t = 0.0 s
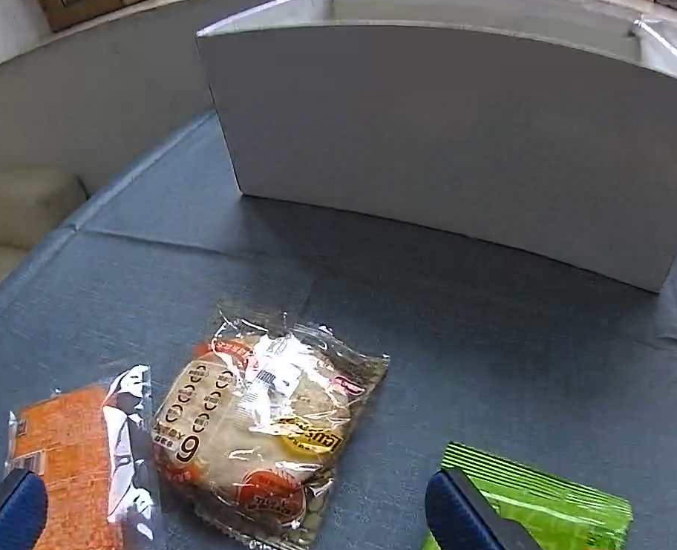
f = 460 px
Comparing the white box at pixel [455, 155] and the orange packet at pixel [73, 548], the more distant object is the white box.
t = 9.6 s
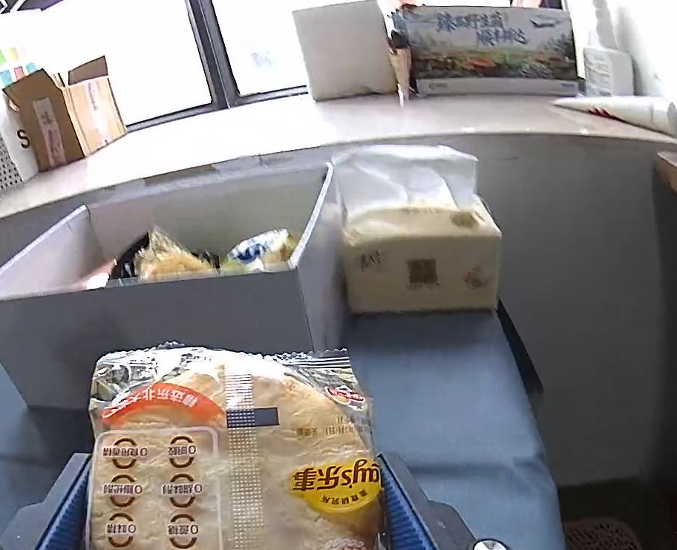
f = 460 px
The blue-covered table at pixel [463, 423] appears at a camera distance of 28.7 centimeters.
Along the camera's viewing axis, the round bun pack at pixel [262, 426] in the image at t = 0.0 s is 15.7 centimeters out.
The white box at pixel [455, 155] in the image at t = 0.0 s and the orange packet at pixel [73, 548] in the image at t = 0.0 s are 25.1 centimeters apart.
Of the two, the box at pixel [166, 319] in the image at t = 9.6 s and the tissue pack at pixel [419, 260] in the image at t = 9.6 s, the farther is the tissue pack.
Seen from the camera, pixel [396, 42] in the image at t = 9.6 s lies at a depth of 69.1 centimeters.
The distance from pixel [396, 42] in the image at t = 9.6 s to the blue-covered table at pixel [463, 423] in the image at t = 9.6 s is 62.9 centimeters.
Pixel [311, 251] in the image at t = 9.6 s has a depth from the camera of 28.3 centimeters.
